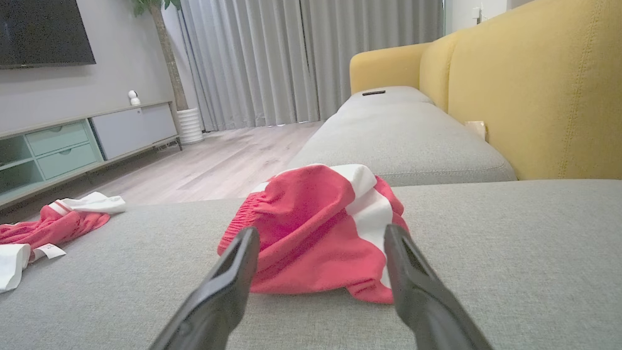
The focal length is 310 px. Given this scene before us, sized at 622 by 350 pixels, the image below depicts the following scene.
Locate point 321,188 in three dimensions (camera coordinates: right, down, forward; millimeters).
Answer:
(8, 11, 251)

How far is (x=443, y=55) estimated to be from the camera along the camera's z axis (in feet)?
5.59

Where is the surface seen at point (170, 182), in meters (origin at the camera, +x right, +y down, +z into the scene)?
(-0.974, 0.055, 2.171)

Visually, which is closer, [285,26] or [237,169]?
[237,169]

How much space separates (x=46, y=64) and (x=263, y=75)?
221.3 centimetres

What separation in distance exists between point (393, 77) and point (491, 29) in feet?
6.27

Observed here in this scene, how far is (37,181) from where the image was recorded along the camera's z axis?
6.311 feet

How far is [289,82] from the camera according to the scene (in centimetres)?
399.4

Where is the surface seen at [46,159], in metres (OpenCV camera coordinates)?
(-1.665, -0.100, 1.959)

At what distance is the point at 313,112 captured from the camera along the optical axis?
4038 mm

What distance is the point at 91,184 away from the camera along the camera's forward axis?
2.43 metres

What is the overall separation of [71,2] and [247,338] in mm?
3299

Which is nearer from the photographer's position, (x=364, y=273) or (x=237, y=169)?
(x=364, y=273)

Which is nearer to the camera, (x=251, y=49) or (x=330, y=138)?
(x=330, y=138)

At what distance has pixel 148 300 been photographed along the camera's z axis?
292mm

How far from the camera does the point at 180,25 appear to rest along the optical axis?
4.04 metres

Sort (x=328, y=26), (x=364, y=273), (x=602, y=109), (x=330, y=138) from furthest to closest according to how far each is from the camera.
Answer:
(x=328, y=26) > (x=330, y=138) > (x=602, y=109) > (x=364, y=273)

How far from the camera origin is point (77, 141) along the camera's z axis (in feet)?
7.13

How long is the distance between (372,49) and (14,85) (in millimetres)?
3232

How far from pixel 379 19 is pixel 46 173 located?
3.37 meters

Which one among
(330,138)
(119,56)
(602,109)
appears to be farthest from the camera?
(119,56)

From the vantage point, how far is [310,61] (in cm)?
385.9

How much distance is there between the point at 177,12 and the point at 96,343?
4.46 meters
